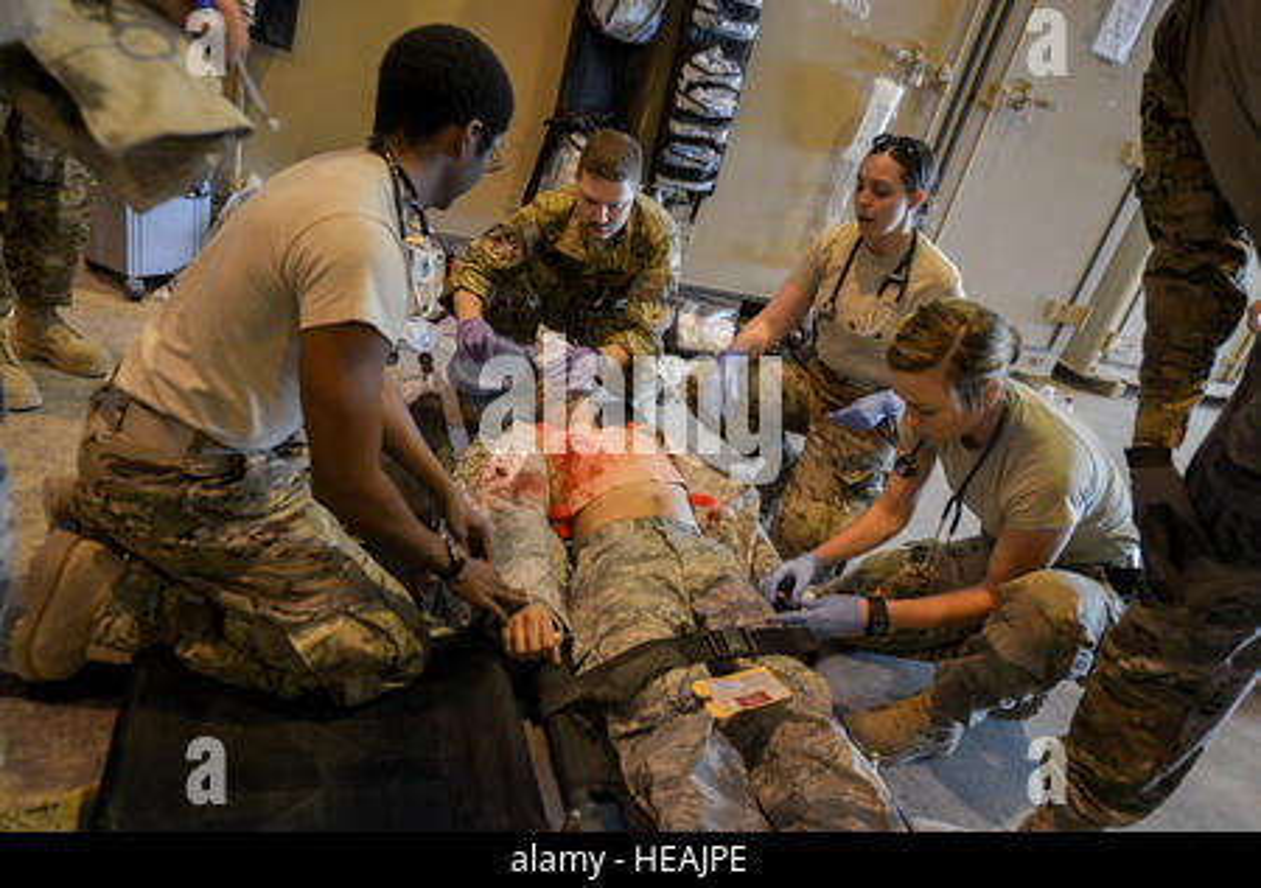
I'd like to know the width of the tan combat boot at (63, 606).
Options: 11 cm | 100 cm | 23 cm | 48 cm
11 cm
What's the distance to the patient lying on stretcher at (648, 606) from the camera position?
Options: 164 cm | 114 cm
164 cm
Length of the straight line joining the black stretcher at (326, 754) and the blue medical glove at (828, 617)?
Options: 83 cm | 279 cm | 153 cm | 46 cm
83 cm
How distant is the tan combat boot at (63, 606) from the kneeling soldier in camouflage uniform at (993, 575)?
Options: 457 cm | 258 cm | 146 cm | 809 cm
146 cm
